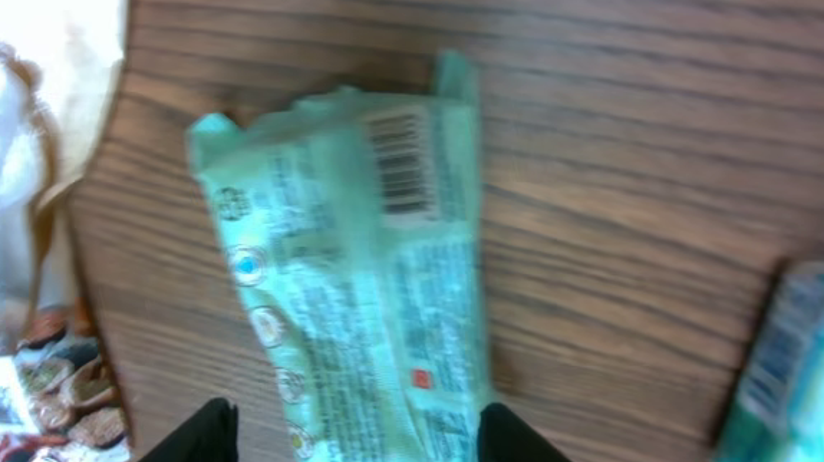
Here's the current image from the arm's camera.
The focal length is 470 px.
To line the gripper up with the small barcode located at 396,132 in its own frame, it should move 6 mm to the right and 51 mm up.
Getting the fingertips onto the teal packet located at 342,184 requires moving 7 mm to the left, 39 mm up and 41 mm forward.
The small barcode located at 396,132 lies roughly 66 mm from the fingertips.
